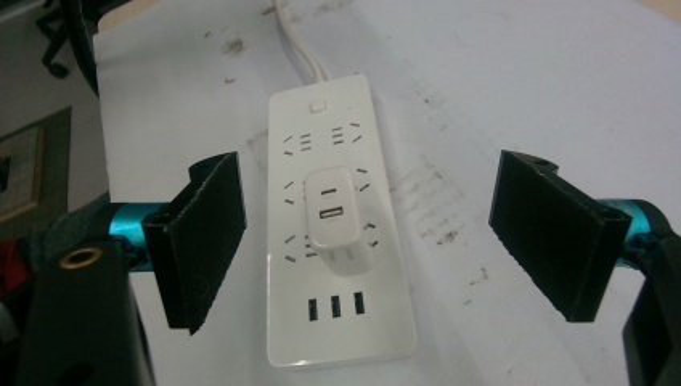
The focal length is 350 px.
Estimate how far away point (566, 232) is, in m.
0.080
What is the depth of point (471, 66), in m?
0.310
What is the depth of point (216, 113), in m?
0.349
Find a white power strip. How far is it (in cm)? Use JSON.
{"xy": [339, 303], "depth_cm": 20.4}
